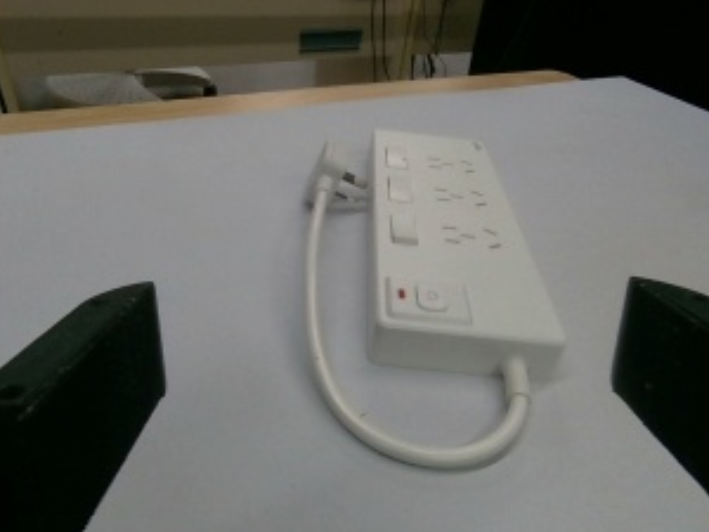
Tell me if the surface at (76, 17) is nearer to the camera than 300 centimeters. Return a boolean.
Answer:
true
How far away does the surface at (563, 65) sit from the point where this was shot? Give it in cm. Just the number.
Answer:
135.7
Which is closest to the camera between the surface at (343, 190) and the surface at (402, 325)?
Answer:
surface at (402, 325)
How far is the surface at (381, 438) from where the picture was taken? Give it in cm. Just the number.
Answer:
19.7
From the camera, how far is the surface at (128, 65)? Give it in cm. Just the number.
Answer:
132.3
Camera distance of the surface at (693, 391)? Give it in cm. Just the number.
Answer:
8.1
